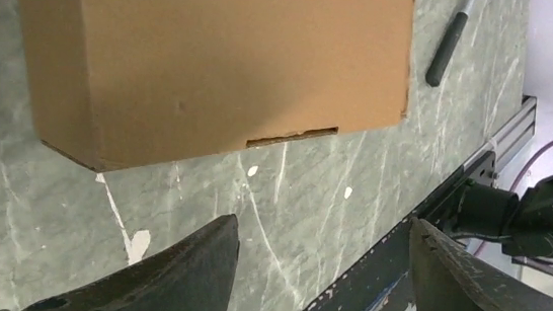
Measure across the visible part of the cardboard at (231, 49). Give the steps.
True size ≈ 19.1 cm
Opposite edges: (25, 49), (409, 49)
Size in the image = 409 - 25 = 384 px
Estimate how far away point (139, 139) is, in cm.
14.9
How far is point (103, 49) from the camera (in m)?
0.134
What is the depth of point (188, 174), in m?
0.241
